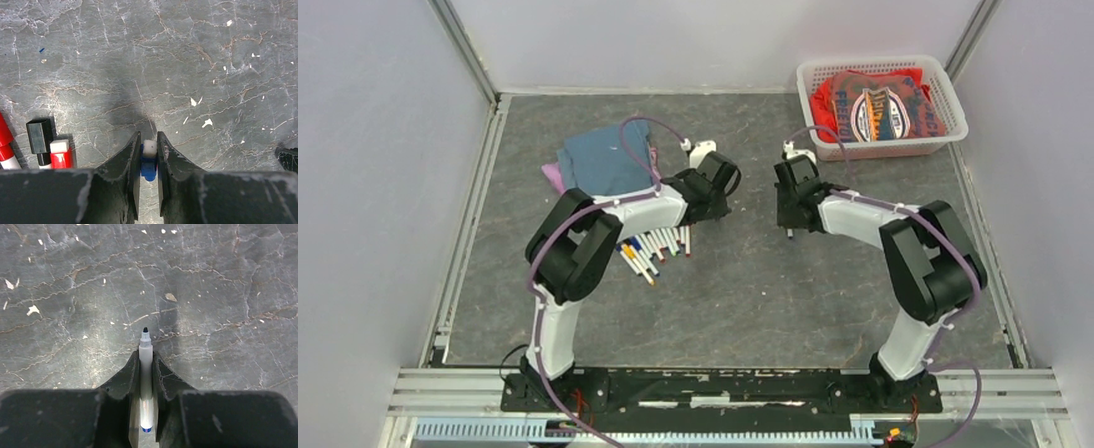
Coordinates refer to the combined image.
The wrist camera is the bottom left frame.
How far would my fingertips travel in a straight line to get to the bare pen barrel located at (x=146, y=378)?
~2.3cm.
